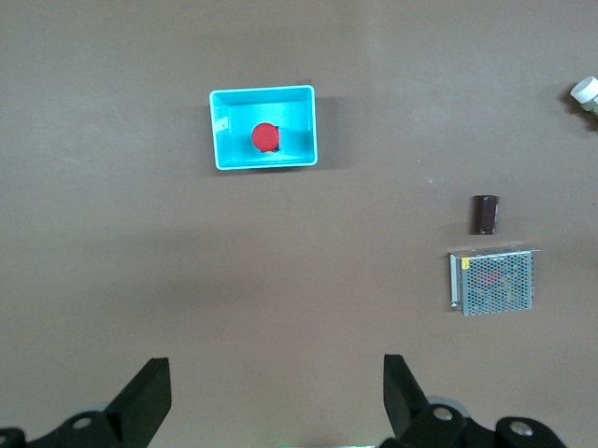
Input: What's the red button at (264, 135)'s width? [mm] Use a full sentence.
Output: Width-wise, the red button at (264, 135) comes in at 37 mm.
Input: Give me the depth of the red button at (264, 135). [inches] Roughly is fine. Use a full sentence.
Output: The distance from the camera to the red button at (264, 135) is 19 in.
